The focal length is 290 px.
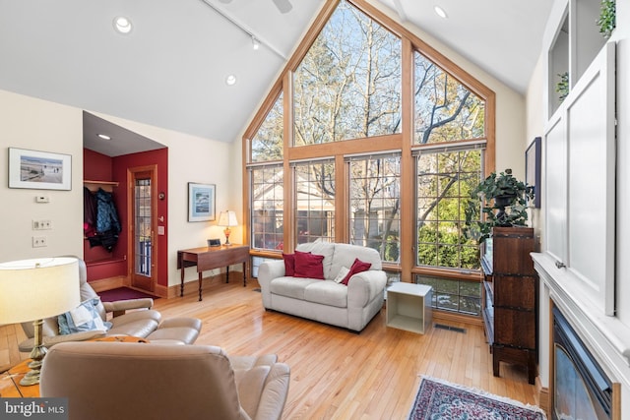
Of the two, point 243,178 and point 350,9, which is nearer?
point 350,9

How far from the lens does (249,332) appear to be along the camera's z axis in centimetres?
312

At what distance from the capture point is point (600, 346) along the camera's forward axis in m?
0.94

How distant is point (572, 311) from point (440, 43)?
3.35m

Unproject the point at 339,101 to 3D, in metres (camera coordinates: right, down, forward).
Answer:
(0.37, -1.64, 4.34)

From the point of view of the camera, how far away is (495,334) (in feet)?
7.47

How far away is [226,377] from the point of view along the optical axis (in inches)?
35.4

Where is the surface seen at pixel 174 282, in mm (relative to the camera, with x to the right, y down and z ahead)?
(-2170, 1127, 4426)

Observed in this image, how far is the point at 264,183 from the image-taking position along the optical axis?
5.09 metres

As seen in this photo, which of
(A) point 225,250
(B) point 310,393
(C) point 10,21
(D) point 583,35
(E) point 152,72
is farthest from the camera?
(A) point 225,250

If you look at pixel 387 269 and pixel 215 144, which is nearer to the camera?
pixel 387 269

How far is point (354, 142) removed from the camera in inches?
161

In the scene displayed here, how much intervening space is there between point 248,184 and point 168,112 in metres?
1.69

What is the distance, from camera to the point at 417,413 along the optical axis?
6.23ft

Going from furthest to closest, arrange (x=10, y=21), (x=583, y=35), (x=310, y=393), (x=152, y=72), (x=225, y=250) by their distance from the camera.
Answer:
(x=225, y=250) → (x=152, y=72) → (x=10, y=21) → (x=310, y=393) → (x=583, y=35)

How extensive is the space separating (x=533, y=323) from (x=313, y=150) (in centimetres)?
333

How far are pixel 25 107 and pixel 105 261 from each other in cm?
279

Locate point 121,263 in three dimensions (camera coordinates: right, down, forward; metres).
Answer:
(-3.41, 0.94, 5.05)

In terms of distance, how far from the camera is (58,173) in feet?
10.8

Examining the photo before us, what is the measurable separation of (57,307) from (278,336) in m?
2.08

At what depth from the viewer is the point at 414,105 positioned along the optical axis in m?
3.75

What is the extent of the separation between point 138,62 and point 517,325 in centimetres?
465

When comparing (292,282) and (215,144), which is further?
(215,144)
